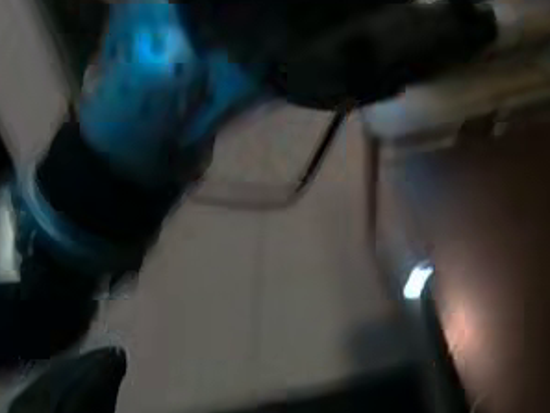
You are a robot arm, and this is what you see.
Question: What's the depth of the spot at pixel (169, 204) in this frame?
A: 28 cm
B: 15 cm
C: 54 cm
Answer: A

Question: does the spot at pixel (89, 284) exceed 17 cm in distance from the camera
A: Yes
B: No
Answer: A

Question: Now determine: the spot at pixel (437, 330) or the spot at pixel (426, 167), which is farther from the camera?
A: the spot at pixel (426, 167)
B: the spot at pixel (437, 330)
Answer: A

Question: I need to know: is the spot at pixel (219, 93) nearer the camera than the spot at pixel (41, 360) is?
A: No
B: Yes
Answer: B

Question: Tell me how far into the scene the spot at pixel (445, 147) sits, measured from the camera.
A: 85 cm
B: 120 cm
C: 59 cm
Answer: A

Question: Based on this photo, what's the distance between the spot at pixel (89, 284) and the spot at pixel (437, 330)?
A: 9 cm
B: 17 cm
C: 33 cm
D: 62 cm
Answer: C

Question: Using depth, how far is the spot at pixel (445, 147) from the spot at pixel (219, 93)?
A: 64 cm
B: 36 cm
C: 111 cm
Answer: A

